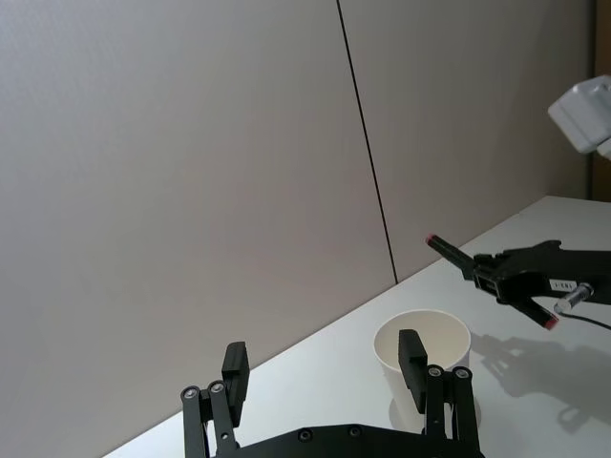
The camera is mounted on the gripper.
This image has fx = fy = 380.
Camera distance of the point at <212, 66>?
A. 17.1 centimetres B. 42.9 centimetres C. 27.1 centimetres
B.

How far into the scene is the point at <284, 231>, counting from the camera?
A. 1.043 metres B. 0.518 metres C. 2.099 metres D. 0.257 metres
B.

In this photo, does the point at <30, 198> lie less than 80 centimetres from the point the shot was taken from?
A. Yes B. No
A.

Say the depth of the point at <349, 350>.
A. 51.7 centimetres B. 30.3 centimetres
A.

